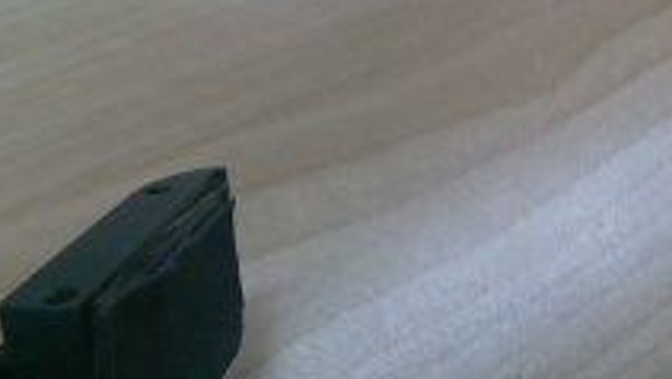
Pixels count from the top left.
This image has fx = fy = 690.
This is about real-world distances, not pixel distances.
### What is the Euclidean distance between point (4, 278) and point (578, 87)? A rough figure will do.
11 cm

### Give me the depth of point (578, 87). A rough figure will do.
14 cm

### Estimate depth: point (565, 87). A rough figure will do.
14 cm

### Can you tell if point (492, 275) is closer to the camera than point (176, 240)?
no

